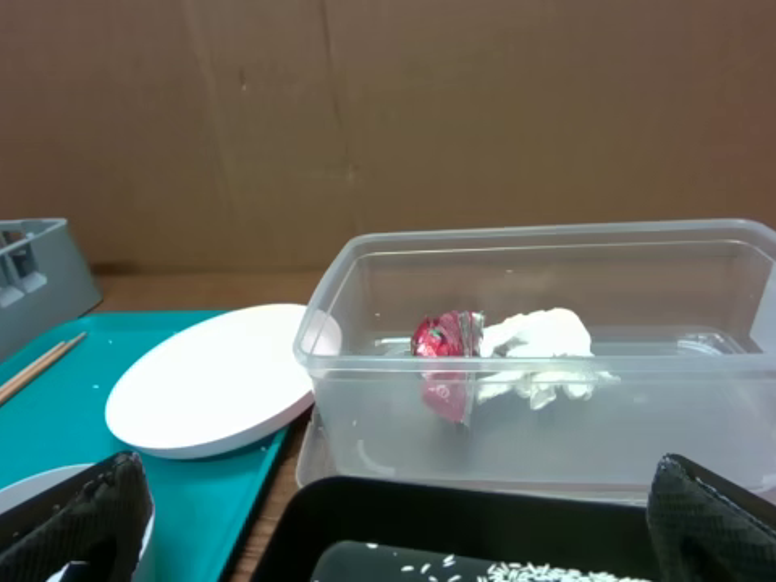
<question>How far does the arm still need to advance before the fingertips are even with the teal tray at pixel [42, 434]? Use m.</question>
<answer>0.249 m</answer>
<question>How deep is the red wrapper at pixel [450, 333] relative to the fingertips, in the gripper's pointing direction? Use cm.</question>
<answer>28.5 cm</answer>
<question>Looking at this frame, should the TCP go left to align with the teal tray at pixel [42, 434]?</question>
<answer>yes</answer>
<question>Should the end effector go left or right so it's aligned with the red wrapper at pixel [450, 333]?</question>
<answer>right</answer>
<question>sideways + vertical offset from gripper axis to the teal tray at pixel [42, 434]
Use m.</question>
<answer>0.279 m to the left / 0.201 m down</answer>
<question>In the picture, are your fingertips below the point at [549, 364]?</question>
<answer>yes</answer>
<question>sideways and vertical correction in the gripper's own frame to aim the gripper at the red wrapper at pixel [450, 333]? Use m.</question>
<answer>0.040 m to the right / 0.130 m down</answer>
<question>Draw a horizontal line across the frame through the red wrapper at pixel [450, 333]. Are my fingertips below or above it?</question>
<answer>below</answer>
